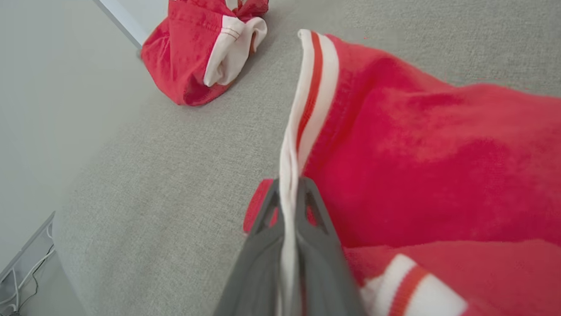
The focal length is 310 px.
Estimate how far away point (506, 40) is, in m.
0.177
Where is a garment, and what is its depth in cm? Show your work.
Location: (201, 43)
Edge pixels: (168, 4), (245, 60)
Size in the image = √((245 − 168)² + (60 − 4)²) = 95 px
Actual size ≈ 9.0 cm
Distance = focal length × actual size ÷ size in the image = 310 × 9.0 ÷ 95 = 29.4 cm
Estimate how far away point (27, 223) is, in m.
0.989
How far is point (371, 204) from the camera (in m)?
0.124
